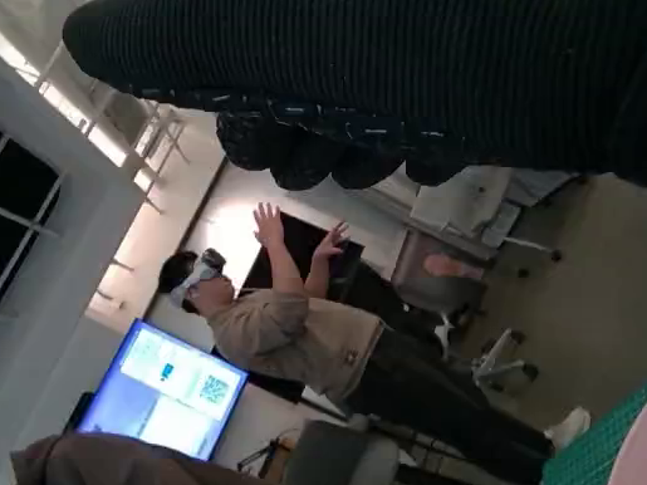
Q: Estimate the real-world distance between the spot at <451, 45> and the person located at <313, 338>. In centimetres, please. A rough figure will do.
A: Approx. 136 cm
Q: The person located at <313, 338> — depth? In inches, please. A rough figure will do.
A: Approx. 55 in
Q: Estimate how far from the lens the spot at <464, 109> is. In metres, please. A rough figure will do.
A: Approx. 0.07 m
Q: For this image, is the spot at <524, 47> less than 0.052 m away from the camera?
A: Nope
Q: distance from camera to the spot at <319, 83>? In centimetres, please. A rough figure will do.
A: Approx. 8 cm
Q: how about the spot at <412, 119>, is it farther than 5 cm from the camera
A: Yep
